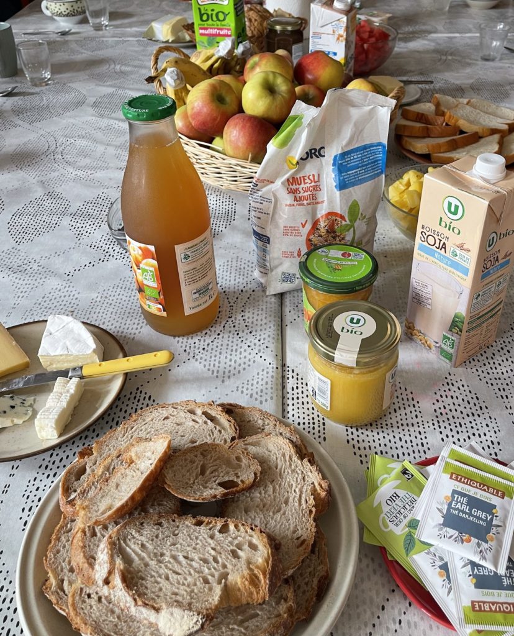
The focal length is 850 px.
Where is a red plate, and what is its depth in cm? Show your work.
Pixel: (411, 582)
Opposite edges: (417, 607), (428, 458)
Size in the image = √((428 - 417)² + (607 - 458)²) = 149 px
Real size ≈ 11.9 cm
Depth = focal length × real size / size in the image = 850 × 11.9 / 149 = 67.9 cm
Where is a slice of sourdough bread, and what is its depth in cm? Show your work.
Pixel: (187, 566)
Opposite edges: (97, 565), (279, 567)
Size in the image = √((279 - 97)² + (567 - 565)²) = 182 px
Real size ≈ 14.2 cm
Depth = focal length × real size / size in the image = 850 × 14.2 / 182 = 66.3 cm
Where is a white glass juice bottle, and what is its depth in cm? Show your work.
Pixel: (167, 222)
Opposite edges: (146, 95), (184, 333)
Size in the image = √((184 - 146)² + (333 - 95)²) = 241 px
Real size ≈ 24.4 cm
Depth = focal length × real size / size in the image = 850 × 24.4 / 241 = 86.1 cm
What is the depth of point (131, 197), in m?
0.86
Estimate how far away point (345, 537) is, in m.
0.70
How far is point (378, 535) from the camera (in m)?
0.71
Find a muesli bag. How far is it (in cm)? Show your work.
Pixel: (320, 182)
Opposite edges: (266, 292), (367, 92)
Size in the image = √((367 - 266)² + (292 - 92)²) = 224 px
Real size ≈ 24.5 cm
Depth = focal length × real size / size in the image = 850 × 24.5 / 224 = 93.0 cm
